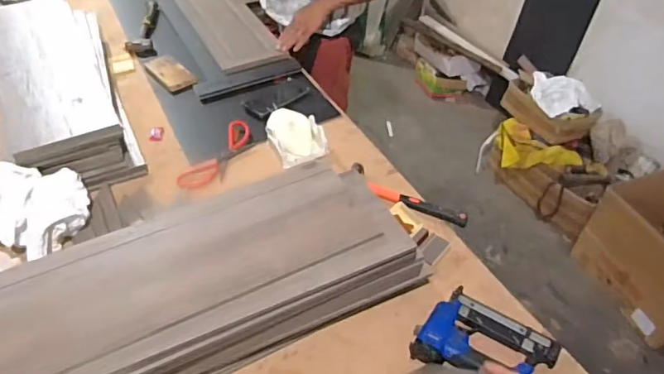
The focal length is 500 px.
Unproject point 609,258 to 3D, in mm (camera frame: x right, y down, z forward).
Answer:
(991, 256, 1799)

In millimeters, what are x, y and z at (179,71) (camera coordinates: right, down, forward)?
(-409, -309, 1349)

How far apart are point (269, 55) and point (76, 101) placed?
520 millimetres

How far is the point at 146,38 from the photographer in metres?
1.472

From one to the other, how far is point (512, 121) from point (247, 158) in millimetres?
1334

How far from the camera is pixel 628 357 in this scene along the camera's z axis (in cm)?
158.5

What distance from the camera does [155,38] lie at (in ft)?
4.868

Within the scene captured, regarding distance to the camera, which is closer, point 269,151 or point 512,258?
point 269,151

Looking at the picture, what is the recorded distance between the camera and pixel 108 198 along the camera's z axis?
101.4 centimetres

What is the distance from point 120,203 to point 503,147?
156.2 centimetres

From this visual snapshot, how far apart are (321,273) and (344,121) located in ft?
1.886

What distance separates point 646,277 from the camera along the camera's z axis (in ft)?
5.418

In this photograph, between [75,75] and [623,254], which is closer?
[75,75]

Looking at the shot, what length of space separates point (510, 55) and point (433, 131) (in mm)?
569

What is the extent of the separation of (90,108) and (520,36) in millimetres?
2142

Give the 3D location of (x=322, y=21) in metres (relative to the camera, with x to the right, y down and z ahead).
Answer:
(-0.027, -0.465, 1.421)

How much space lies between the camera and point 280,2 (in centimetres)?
147.0

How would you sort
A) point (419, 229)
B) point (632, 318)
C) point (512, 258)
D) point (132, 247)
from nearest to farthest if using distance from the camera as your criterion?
point (132, 247) < point (419, 229) < point (632, 318) < point (512, 258)

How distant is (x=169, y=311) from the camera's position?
0.661 meters

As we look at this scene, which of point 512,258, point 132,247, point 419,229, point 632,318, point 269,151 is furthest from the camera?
point 512,258

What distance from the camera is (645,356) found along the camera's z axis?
1.565 m

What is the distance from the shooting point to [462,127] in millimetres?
2617

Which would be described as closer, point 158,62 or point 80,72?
point 80,72
